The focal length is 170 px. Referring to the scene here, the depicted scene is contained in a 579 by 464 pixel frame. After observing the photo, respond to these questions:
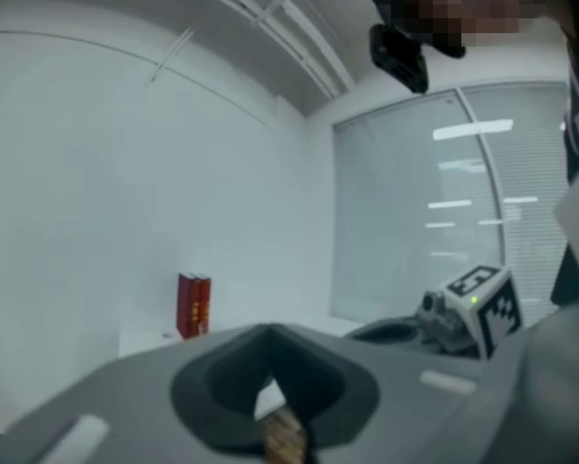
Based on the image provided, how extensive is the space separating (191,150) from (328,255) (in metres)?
1.107

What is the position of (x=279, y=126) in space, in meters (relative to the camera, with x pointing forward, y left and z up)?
(1.289, 0.067, 0.864)

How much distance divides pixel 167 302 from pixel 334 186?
1.316m

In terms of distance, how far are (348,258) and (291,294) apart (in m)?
0.499

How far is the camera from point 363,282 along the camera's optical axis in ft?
3.561

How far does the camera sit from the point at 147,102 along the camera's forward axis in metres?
0.564

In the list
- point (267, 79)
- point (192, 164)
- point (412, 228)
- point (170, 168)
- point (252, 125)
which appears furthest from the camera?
point (267, 79)

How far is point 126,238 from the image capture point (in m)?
0.521

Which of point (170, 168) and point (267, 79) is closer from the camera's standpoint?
point (170, 168)

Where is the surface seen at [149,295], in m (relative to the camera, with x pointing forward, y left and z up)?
(0.572, 0.601, -0.274)

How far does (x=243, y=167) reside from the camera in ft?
3.298

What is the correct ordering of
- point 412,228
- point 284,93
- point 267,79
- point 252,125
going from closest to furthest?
point 412,228
point 252,125
point 267,79
point 284,93

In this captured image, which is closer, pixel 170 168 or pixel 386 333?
pixel 386 333

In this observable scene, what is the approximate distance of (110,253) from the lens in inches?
18.33

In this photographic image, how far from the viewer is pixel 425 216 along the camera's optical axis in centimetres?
92.6

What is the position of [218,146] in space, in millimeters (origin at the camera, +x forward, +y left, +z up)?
(878, 393, 493)

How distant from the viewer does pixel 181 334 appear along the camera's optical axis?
1.942 feet

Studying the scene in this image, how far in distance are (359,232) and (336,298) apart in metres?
0.490

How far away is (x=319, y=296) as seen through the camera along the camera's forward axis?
1.240 metres

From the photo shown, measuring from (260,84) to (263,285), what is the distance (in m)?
1.641

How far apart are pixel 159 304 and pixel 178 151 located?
742 millimetres

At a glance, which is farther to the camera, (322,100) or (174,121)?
(322,100)

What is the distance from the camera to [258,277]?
1046mm
